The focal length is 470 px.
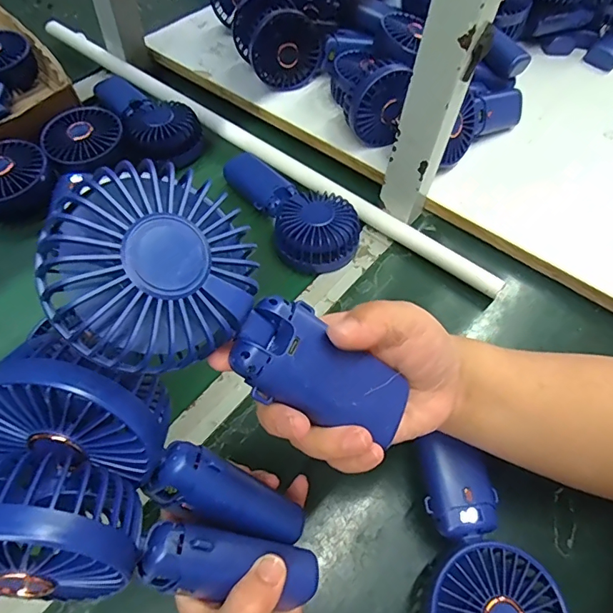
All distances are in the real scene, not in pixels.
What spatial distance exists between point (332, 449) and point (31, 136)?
1.600ft

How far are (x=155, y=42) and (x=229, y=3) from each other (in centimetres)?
11.6

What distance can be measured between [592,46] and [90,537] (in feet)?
2.761

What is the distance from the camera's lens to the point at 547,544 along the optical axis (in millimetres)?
356

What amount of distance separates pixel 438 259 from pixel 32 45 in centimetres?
57.4

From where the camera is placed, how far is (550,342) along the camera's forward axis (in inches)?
17.99

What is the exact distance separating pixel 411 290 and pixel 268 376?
29.8 centimetres

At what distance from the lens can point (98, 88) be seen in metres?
0.606

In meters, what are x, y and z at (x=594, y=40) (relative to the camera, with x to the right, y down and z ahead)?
(0.424, -0.392, 0.691)

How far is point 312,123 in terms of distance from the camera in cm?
57.2

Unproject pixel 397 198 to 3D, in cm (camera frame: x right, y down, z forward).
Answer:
(9.4, -11.1, 48.4)

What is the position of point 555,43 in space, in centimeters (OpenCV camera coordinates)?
(36.3, -38.3, 68.3)

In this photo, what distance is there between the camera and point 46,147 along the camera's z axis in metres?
0.502

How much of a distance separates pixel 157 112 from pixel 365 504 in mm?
469

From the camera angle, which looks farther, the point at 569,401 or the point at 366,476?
the point at 366,476

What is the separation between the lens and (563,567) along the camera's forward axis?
353mm

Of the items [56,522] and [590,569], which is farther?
[590,569]

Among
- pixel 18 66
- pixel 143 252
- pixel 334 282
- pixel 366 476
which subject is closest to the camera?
pixel 143 252

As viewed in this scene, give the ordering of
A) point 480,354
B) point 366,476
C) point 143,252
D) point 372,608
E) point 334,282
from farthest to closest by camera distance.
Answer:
point 334,282, point 366,476, point 372,608, point 480,354, point 143,252

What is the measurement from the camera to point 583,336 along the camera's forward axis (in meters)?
0.463

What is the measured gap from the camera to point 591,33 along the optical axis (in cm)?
68.5

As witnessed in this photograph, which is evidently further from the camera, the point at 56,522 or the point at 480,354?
the point at 480,354

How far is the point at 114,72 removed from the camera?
2.023ft
